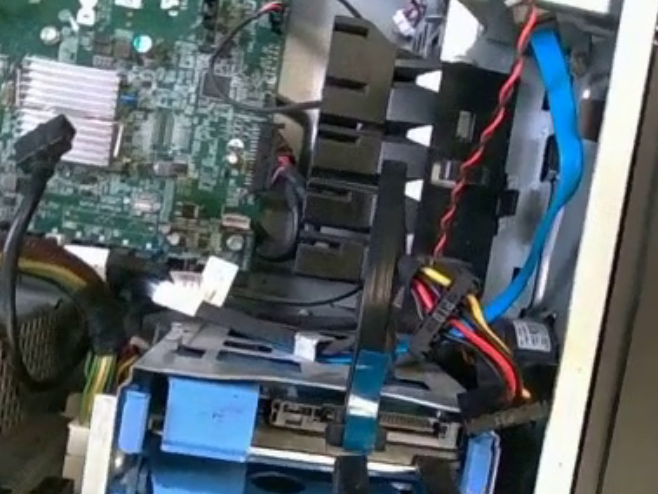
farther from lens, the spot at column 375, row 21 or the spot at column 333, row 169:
the spot at column 375, row 21
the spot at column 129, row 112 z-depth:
334 mm
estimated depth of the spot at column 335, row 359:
256 mm
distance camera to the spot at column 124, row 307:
279 mm
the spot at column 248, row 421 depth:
201 mm
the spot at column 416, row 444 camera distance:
210 mm
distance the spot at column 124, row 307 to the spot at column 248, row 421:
101 mm
